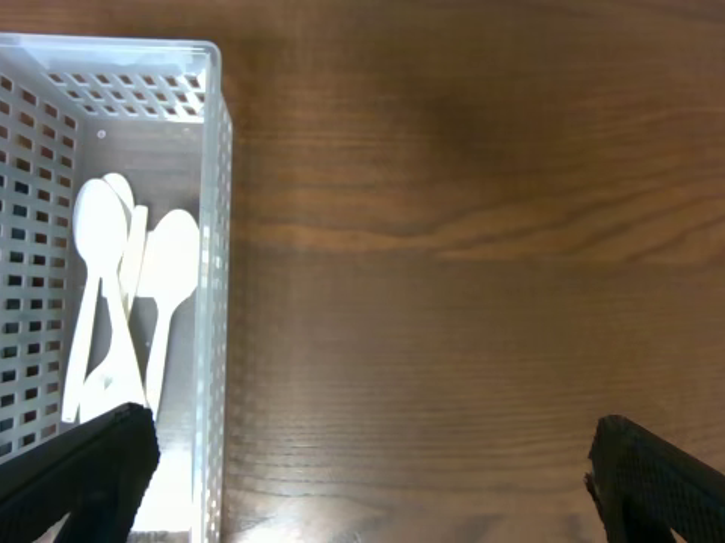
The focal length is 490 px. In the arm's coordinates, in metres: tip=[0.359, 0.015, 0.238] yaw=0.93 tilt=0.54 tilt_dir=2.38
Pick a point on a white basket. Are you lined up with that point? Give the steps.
White basket: at (97, 106)
Going straight down, the gripper lands at: (345, 359)
Error right in the image ≈ -0.169 m
Error up in the image ≈ 0.168 m
Image right, in the arm's axes = (cos(yaw), sin(yaw)) = (cos(0.93), sin(0.93)) = (0.598, 0.802)
Image up, in the arm's axes = (-sin(yaw), cos(yaw)) = (-0.802, 0.598)
Move = error right * image right + error up * image up = -0.169 * (0.598, 0.802) + 0.168 * (-0.802, 0.598) = (-0.236, -0.035) m
Target = tip + move = (0.359, 0.015) + (-0.236, -0.035) = (0.123, -0.020) m
Distance to move = sqrt((-0.236)^2 + (-0.035)^2) = 0.239 m
Lined up (within 0.02 m)? 0.239 >= 0.02, so no
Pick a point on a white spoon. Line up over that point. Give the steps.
White spoon: at (97, 213)
Going straight down, the gripper lands at: (345, 359)
Error right in the image ≈ -0.169 m
Error up in the image ≈ 0.097 m
Image right, in the arm's axes = (cos(yaw), sin(yaw)) = (cos(0.93), sin(0.93)) = (0.598, 0.802)
Image up, in the arm's axes = (-sin(yaw), cos(yaw)) = (-0.802, 0.598)
Move = error right * image right + error up * image up = -0.169 * (0.598, 0.802) + 0.097 * (-0.802, 0.598) = (-0.179, -0.078) m
Target = tip + move = (0.359, 0.015) + (-0.179, -0.078) = (0.180, -0.063) m
Distance to move = sqrt((-0.179)^2 + (-0.078)^2) = 0.195 m
Lined up already (within 0.02 m)? 0.195 >= 0.02, so no
